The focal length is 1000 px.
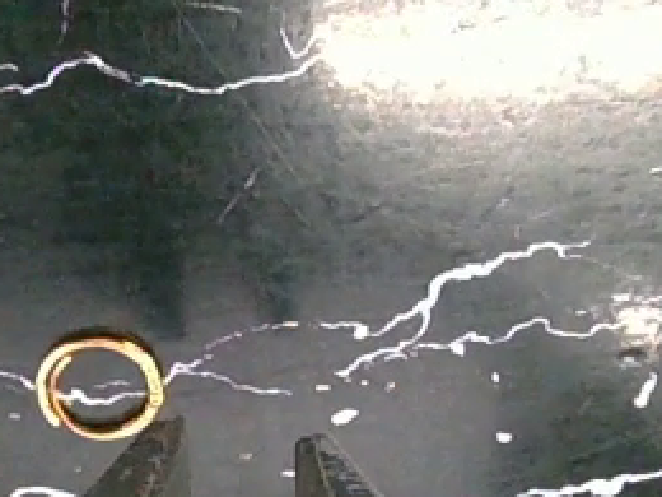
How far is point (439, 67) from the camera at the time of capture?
0.486 ft

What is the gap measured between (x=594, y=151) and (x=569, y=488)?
0.068 metres

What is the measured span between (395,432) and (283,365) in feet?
0.083

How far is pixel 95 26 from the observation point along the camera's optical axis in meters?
0.138

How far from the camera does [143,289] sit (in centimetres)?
15.7

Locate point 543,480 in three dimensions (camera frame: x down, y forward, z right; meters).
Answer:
(0.044, 0.186, 0.040)

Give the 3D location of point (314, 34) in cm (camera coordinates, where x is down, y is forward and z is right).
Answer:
(-3.0, 14.3, -0.3)

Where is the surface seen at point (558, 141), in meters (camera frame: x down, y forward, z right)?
(-0.016, 0.156, 0.034)

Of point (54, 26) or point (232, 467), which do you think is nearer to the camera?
point (54, 26)

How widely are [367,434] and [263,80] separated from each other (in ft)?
0.220

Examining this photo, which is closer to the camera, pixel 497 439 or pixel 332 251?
pixel 332 251

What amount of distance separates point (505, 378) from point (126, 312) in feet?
0.219

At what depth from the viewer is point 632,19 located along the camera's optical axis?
149mm

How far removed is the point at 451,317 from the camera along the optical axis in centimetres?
16.8

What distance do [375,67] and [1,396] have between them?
81mm

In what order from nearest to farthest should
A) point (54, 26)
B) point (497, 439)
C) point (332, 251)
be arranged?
point (54, 26), point (332, 251), point (497, 439)

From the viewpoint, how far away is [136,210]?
15.1 cm

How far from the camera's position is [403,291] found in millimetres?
164

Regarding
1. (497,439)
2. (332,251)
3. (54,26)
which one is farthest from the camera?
(497,439)

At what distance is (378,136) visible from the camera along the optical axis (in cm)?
15.2

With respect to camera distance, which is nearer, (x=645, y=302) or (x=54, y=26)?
(x=54, y=26)

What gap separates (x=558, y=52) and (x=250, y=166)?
48 mm

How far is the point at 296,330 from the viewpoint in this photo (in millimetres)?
164
